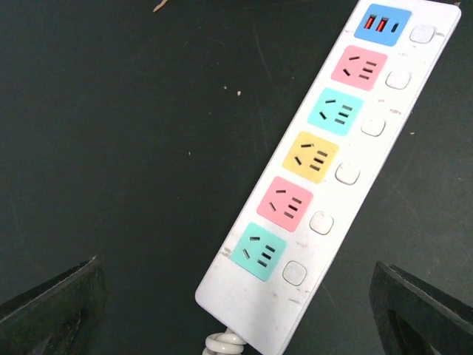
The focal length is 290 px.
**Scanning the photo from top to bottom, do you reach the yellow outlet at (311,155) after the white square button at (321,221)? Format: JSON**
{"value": "no"}

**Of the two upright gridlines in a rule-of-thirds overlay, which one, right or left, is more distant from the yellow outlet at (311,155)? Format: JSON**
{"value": "left"}

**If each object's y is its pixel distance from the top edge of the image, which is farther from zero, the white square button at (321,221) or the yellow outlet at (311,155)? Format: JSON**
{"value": "the white square button"}

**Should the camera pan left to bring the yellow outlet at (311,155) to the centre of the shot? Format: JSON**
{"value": "no"}

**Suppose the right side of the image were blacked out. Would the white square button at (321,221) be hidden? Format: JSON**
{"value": "yes"}

